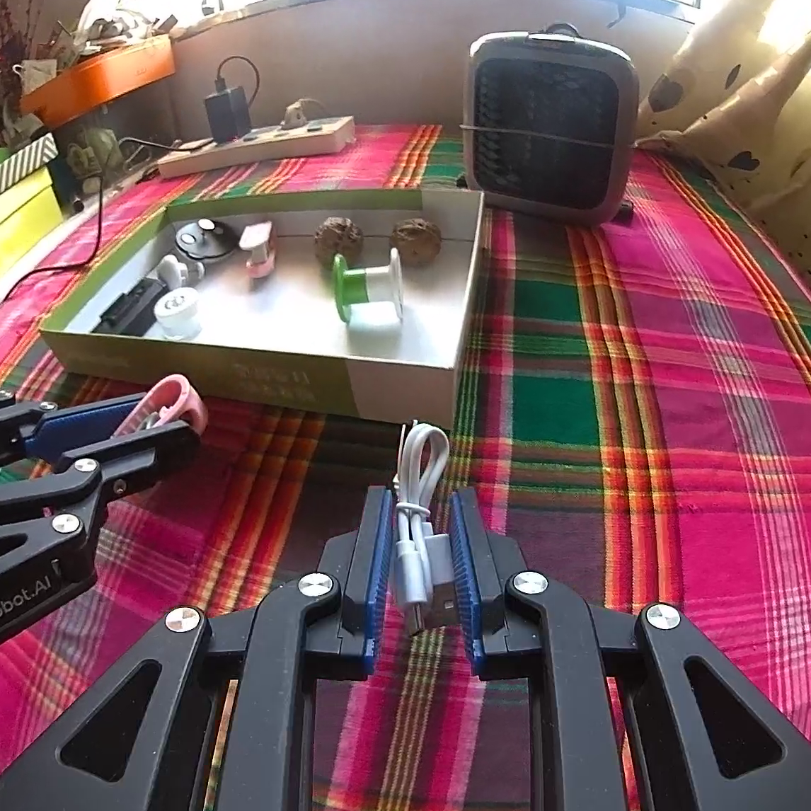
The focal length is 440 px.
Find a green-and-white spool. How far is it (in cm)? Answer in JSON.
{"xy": [369, 284], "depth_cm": 19.6}
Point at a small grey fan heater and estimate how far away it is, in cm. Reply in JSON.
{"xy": [550, 109], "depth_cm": 21.8}
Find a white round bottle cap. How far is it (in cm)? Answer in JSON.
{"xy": [177, 310], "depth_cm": 20.1}
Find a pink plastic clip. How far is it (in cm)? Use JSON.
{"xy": [169, 399], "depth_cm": 14.6}
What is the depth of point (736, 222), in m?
0.30
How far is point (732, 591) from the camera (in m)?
0.11
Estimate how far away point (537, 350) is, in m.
0.20
